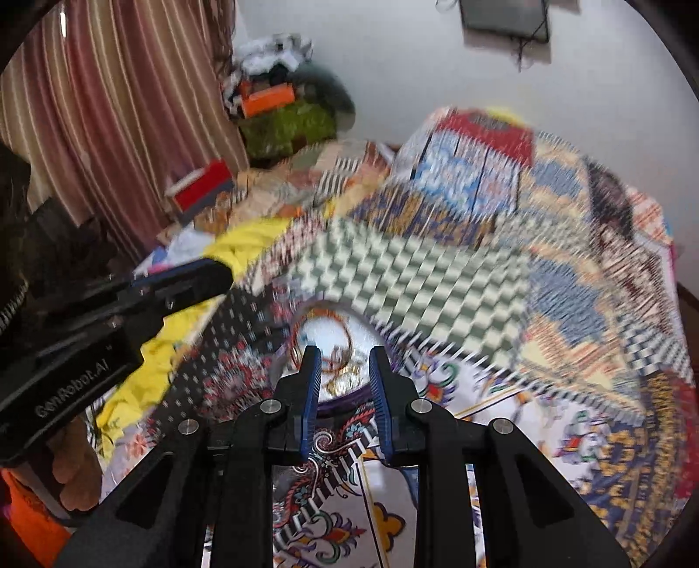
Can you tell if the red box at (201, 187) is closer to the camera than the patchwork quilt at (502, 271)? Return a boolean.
False
